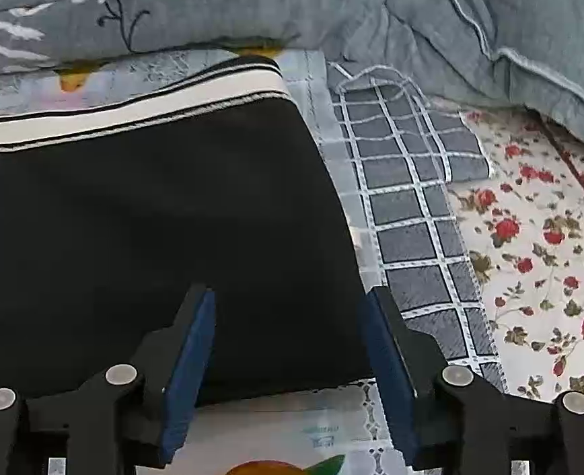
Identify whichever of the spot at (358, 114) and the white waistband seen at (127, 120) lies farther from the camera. Between the spot at (358, 114) and the white waistband seen at (127, 120), the greater distance from the camera belongs to the spot at (358, 114).
